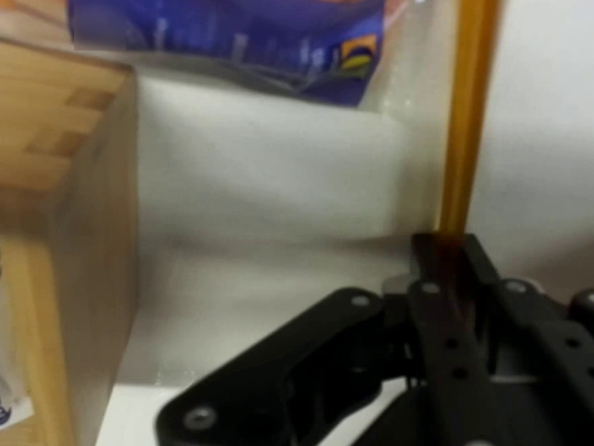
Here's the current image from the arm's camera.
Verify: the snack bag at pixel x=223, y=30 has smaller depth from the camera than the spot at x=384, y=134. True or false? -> true
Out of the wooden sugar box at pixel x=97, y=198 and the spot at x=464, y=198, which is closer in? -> the wooden sugar box at pixel x=97, y=198
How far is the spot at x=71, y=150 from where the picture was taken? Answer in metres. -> approx. 0.095 metres
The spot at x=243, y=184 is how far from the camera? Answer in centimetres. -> approx. 15.2 centimetres
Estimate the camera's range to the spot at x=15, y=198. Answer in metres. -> approx. 0.081 metres
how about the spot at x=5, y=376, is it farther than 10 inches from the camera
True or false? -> false
